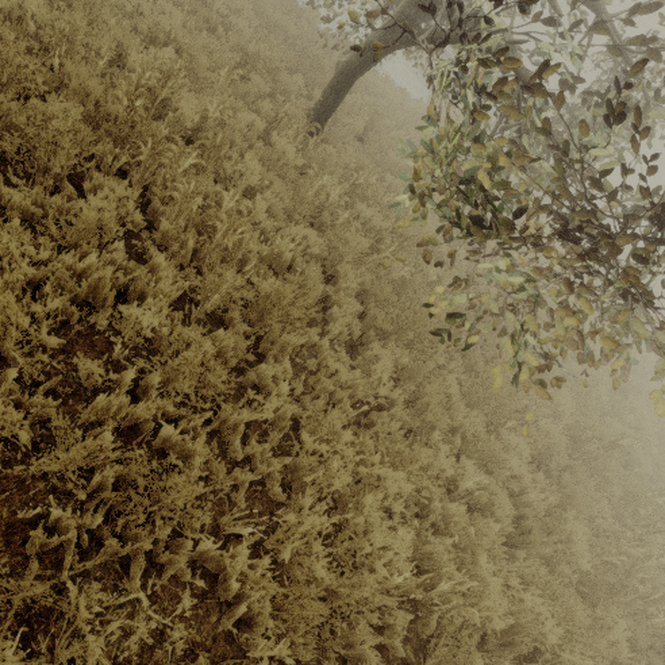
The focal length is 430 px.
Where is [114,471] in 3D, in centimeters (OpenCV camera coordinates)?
(-145, 91, 283)

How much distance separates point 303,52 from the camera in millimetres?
9982

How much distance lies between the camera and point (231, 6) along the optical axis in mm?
8273

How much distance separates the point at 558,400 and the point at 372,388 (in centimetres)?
460

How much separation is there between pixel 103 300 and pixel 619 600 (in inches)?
291

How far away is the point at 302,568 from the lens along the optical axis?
3252mm

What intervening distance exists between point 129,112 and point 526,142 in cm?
441

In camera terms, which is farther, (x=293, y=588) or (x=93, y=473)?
(x=293, y=588)

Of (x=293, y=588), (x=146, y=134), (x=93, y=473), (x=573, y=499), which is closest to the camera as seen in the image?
(x=93, y=473)

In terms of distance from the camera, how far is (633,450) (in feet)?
31.2

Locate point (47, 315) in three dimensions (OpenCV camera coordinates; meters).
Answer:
(-2.28, -0.14, 3.28)

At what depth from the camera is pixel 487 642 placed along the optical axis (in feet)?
15.4

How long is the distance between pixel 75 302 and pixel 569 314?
13.8ft

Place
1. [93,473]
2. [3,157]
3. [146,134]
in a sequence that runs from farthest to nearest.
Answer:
[146,134], [3,157], [93,473]

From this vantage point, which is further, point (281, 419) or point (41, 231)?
point (281, 419)

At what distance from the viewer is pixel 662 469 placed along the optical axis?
10.1 metres

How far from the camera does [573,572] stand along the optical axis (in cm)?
620

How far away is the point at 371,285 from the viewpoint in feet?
20.1

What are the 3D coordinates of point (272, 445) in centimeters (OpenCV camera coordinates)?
(-54, 97, 382)

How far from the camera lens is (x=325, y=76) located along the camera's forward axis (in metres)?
9.21

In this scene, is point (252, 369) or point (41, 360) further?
point (252, 369)

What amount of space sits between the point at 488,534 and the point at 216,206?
15.9 ft

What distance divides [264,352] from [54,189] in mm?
2609
